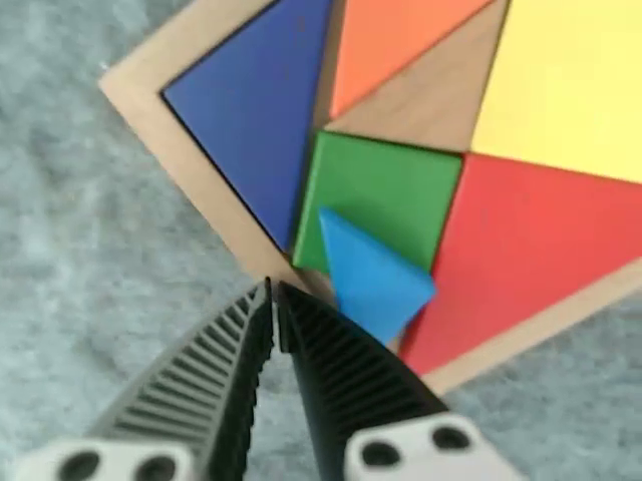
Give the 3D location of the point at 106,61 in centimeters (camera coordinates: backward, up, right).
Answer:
(-10.4, 3.9, -4.6)

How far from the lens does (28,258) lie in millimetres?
123

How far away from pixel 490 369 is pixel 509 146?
64 mm

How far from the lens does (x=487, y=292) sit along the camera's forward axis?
0.120 metres

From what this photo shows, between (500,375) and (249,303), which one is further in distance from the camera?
(500,375)

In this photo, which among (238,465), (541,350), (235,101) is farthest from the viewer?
(541,350)

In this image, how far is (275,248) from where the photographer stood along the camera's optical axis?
12.0 centimetres

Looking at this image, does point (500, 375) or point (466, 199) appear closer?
point (466, 199)

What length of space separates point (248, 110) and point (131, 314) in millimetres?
65

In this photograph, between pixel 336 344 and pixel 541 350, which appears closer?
pixel 336 344

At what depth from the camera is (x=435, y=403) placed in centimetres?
8.4

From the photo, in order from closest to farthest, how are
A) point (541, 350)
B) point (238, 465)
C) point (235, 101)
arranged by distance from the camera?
1. point (238, 465)
2. point (235, 101)
3. point (541, 350)

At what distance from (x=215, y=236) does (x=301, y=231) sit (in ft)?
0.074

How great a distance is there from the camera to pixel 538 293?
120mm

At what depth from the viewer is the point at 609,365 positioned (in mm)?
129

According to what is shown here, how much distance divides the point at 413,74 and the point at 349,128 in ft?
0.061

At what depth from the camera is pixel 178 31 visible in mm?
100

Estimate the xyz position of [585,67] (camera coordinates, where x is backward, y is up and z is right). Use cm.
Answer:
(-10.0, 3.7, 6.0)

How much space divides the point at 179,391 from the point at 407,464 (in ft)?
0.143

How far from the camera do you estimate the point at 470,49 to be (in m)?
0.101

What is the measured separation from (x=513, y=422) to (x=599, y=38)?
0.108m

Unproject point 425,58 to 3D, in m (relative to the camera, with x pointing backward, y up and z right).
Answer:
(-0.102, 0.039, 0.026)

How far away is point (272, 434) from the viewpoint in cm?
14.1
